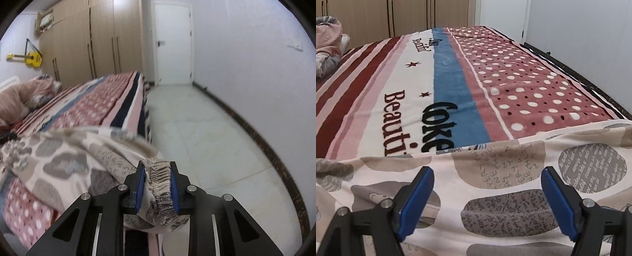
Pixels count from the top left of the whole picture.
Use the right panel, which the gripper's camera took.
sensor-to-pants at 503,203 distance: 17.2 centimeters.
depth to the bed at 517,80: 40.1 centimeters.
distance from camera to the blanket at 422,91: 37.0 centimeters.
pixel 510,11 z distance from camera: 215.9 centimeters.
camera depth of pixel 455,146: 24.7 centimeters.
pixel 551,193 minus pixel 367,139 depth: -17.0 centimeters.
